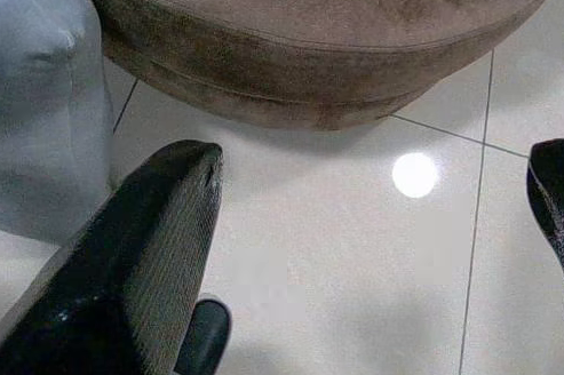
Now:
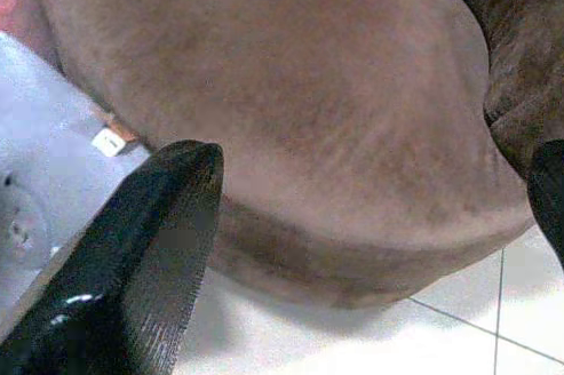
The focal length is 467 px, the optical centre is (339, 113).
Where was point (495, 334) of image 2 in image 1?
[482, 143]
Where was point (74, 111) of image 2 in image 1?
out of view
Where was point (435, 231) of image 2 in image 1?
[412, 28]
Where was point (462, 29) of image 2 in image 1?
out of view
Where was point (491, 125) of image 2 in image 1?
out of view
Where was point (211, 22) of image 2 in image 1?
out of view
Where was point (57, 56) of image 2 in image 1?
out of view
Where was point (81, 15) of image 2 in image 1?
out of view
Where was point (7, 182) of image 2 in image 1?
out of view
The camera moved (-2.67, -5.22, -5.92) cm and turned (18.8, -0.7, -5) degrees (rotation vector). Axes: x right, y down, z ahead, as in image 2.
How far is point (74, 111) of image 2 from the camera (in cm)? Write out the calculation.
Match in image 1: out of view, so can't triangulate
Estimated depth ≈ 43.9 cm
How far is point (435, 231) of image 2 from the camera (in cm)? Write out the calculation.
Match in image 1: (412, 28)
Lens distortion: small
Without the rotation = (412, 28) rotated by (-18.8, 0.7, 5) degrees = (418, 189)
Disparity in y = 189 - 231 = -42 px
Pixels from centre = 189 - 113 = 76 px
Depth = (focal length * move down - pixels from centre * move ahead) / disparity = (467 * (-5.22) - 76 * (-5.92)) / (-42) = (-2437.74 - (-449.92)) / (-42) = -1987.82 / (-42) = 47.3 cm
